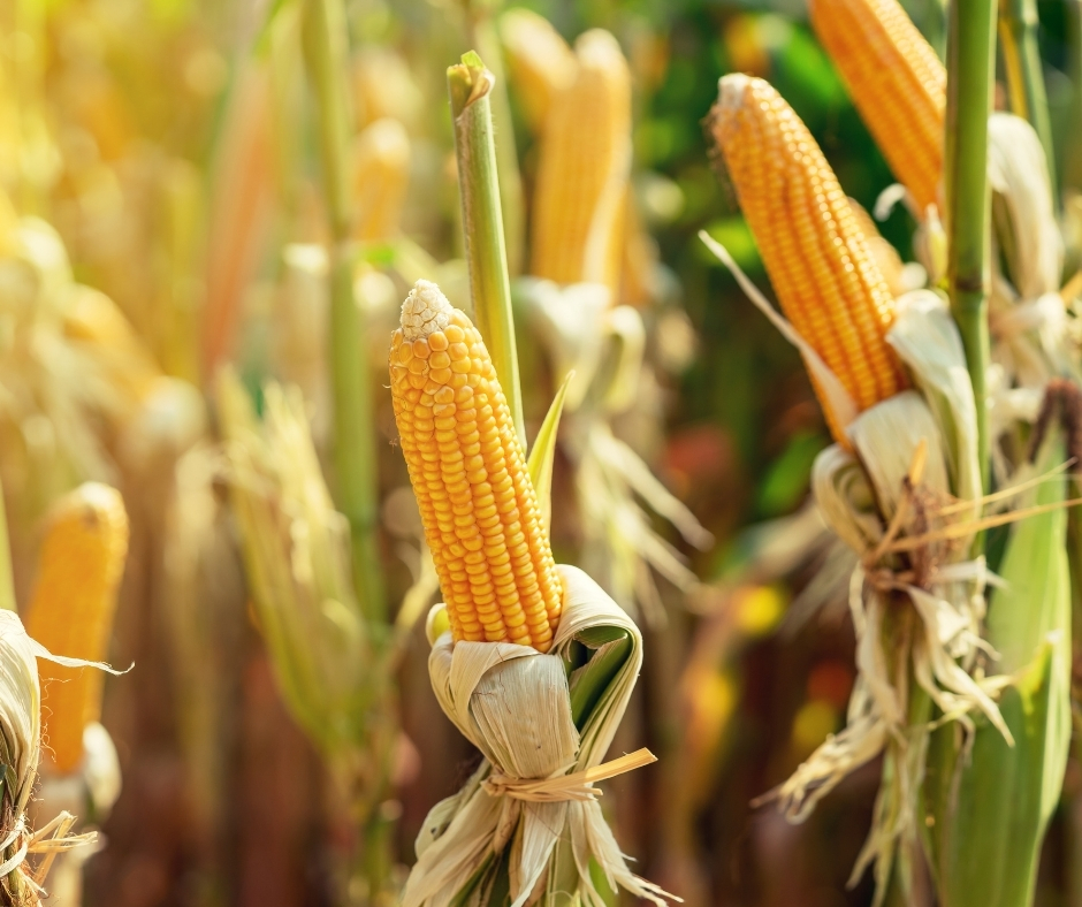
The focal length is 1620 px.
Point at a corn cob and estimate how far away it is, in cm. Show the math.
Location: (470, 478)
Endpoints: (418, 281), (518, 640)
Span in pixels = √((518 - 418)² + (640 - 281)²) = 373 px
Real span ≈ 13.6 cm
Distance = focal length × real span / span in pixels = 1620 × 13.6 / 373 = 59.1 cm
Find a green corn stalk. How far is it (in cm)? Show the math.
Location: (485, 223)
Endpoints: (464, 54), (523, 448)
Span in pixels = √((523 - 464)² + (448 - 54)²) = 398 px
Real span ≈ 15.4 cm
Distance = focal length × real span / span in pixels = 1620 × 15.4 / 398 = 62.7 cm
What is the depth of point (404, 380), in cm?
57.8
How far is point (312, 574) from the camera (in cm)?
89.5
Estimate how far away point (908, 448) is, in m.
0.69
